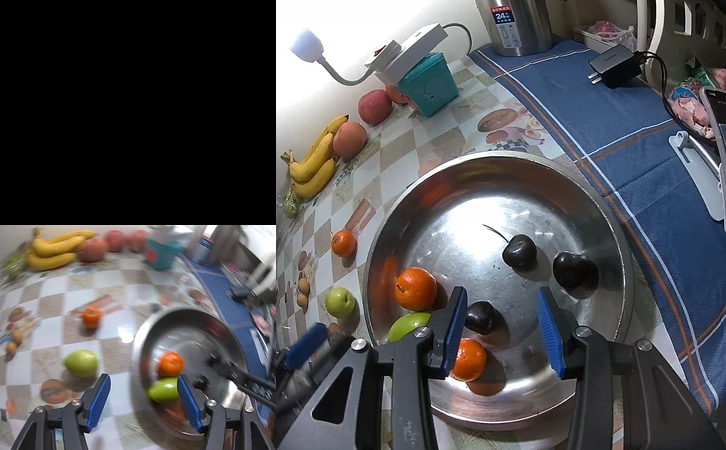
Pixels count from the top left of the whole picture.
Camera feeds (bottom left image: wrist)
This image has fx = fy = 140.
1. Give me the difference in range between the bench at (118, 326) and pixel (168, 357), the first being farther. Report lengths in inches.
1.8 inches
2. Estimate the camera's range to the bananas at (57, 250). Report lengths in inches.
9.9 inches
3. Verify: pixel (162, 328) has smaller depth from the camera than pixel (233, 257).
yes
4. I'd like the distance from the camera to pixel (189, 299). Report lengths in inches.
12.0 inches
